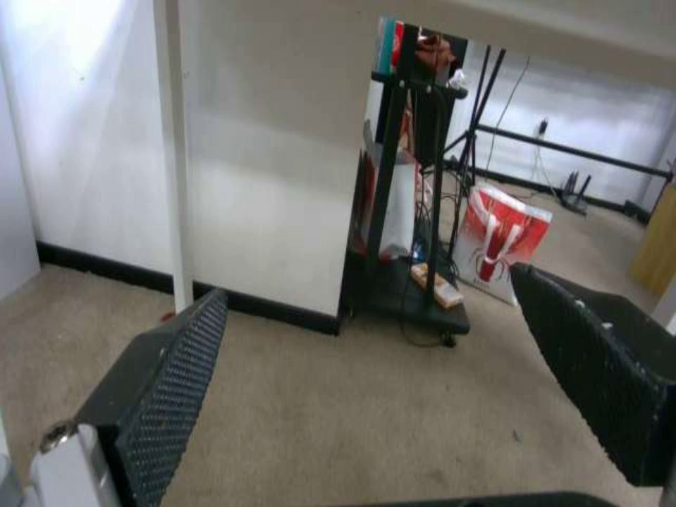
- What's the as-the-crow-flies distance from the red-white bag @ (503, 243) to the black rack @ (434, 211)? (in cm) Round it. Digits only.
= 44
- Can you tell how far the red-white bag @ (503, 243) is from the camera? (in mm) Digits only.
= 1270
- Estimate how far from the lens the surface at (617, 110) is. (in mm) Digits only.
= 2585
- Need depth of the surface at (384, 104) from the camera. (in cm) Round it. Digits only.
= 114
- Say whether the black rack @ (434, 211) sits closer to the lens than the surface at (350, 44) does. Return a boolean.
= False
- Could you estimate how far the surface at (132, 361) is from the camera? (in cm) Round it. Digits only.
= 8
